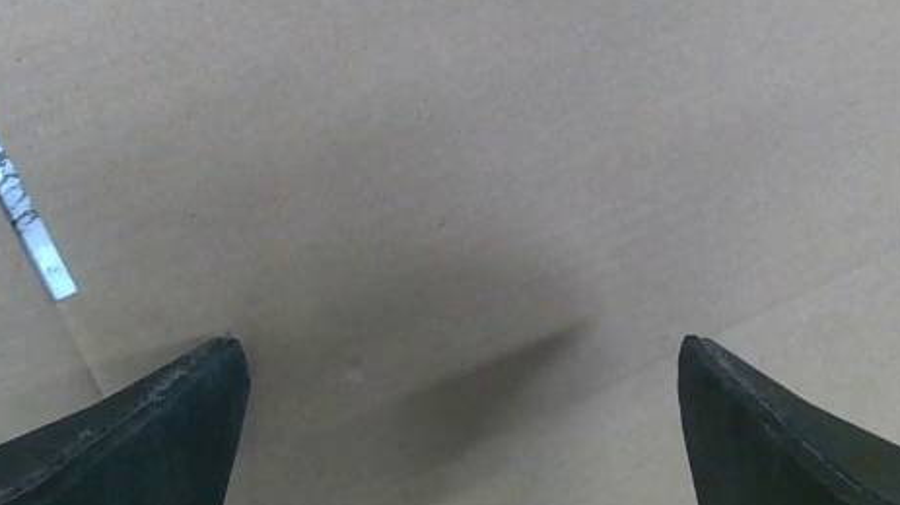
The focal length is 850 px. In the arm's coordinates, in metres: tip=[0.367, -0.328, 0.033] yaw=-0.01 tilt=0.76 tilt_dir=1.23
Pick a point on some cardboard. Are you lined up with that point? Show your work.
Cardboard: at (506, 74)
Where the gripper would land if lowered vertically: (439, 334)
Offset right in the picture ≈ 0.013 m
Offset up in the picture ≈ 0.049 m
Picture right, in the arm's axes = (cos(yaw), sin(yaw)) = (cos(-0.01), sin(-0.01)) = (1.000, -0.010)
Picture up, in the arm's axes = (-sin(yaw), cos(yaw)) = (0.010, 1.000)
Move = offset right × picture right + offset up × picture up = 0.013 × (1.000, -0.010) + 0.049 × (0.010, 1.000) = (0.013, 0.049) m
New position = tip + move = (0.367, -0.328) + (0.013, 0.049) = (0.380, -0.279) m
Distance to move = √(0.013² + 0.049²) = 0.051 m
Lined up (within 0.02 m)? 0.051 ≥ 0.02, so no
